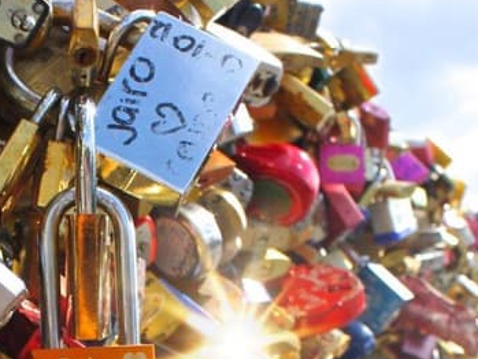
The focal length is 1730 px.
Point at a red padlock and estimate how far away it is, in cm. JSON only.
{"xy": [321, 298], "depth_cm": 97.1}
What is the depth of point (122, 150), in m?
0.620
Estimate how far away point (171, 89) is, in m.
0.647
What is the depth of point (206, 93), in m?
0.652
